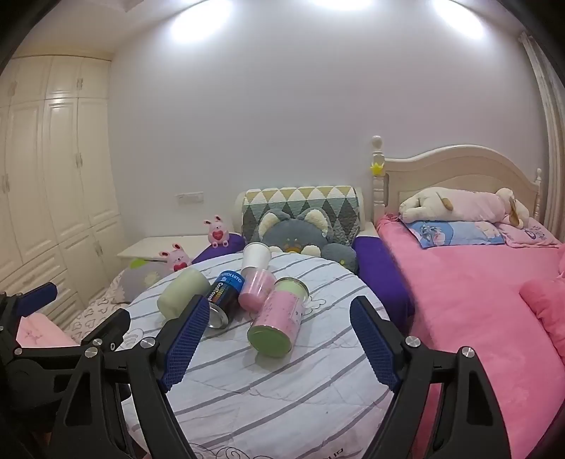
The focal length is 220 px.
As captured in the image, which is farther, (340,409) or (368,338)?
(340,409)

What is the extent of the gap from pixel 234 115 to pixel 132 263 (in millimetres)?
1186

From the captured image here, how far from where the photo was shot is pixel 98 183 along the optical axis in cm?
139.8

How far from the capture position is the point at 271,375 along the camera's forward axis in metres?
0.25

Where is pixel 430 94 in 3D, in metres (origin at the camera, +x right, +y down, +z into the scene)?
(0.917, -0.894, 0.846)

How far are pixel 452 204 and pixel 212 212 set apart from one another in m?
1.51

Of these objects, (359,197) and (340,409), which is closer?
(340,409)

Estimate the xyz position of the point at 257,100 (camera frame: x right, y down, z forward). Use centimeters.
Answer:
(-12.8, -84.4, 110.8)

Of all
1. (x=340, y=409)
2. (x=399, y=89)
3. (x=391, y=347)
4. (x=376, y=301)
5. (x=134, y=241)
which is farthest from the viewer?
(x=134, y=241)

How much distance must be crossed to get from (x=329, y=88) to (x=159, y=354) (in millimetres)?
1345

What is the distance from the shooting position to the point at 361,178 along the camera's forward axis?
117.3cm

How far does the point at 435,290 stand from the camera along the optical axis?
566 millimetres

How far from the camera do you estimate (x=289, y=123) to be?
3.715ft

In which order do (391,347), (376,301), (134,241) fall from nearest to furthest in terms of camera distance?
(391,347)
(376,301)
(134,241)

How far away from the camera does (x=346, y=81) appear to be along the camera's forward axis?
952 mm

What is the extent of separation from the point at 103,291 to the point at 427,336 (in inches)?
88.63

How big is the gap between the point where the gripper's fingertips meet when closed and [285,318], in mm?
169

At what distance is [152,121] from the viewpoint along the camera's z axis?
4.192 feet

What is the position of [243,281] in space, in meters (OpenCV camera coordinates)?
(-0.069, 0.079, 0.417)

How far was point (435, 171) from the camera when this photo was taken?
3.345ft

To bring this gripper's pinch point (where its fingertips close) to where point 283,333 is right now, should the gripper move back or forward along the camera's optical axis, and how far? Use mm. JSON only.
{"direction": "forward", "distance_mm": 133}

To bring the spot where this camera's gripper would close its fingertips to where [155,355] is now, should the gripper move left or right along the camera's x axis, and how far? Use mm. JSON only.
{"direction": "left", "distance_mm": 49}

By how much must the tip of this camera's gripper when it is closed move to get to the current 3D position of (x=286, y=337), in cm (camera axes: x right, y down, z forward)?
(0.9, 8.7, 13.4)

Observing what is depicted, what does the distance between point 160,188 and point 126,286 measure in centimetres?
79.7

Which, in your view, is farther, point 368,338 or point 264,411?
point 264,411

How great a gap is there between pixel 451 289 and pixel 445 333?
0.20 meters

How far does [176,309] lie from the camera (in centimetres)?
34.8
